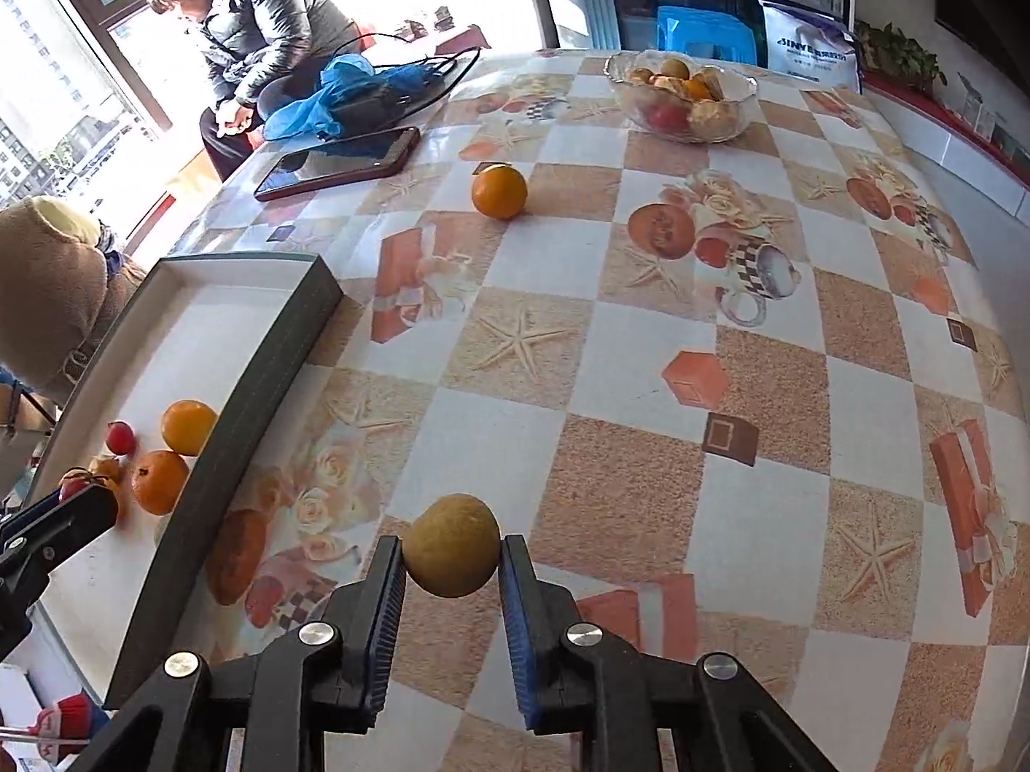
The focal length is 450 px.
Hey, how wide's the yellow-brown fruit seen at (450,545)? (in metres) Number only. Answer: 0.027
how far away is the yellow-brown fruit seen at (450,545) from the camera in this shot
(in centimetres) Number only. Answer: 10.7
